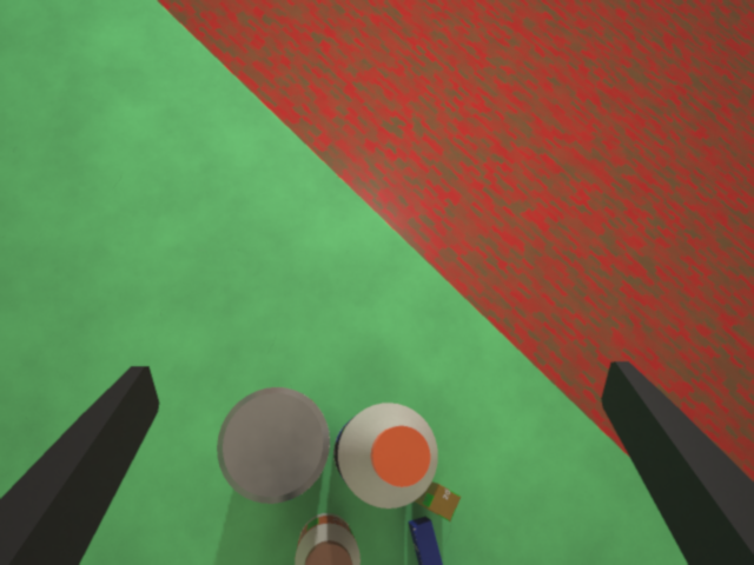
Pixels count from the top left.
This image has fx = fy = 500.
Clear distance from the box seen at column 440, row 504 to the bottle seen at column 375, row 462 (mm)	17 millimetres
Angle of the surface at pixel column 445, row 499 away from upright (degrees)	90 degrees
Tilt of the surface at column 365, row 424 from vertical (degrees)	28 degrees
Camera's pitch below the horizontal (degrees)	71 degrees
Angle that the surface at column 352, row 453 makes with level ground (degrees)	62 degrees
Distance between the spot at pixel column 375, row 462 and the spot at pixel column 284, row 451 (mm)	65 millimetres
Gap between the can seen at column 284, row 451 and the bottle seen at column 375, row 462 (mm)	6 millimetres
